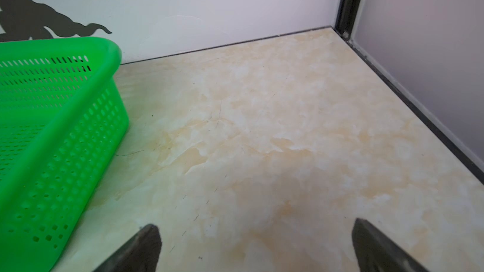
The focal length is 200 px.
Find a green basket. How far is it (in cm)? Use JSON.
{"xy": [52, 124], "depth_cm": 15.8}
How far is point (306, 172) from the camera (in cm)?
21.7
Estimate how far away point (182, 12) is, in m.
0.397
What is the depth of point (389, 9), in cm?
36.0
